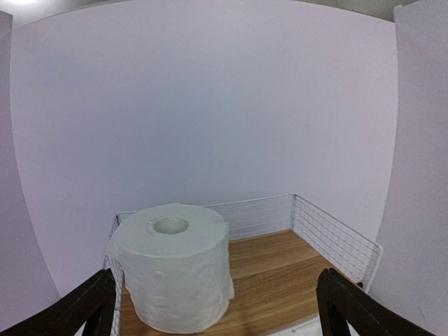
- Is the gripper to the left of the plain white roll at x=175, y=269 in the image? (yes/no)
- No
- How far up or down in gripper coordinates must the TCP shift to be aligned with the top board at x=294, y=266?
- 17.6 cm down
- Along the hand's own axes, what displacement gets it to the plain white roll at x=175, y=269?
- 3.4 cm to the left, 6.5 cm down, 6.2 cm forward
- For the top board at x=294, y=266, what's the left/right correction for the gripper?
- 10.9 cm to the right
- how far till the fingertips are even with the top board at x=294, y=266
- 15.4 cm
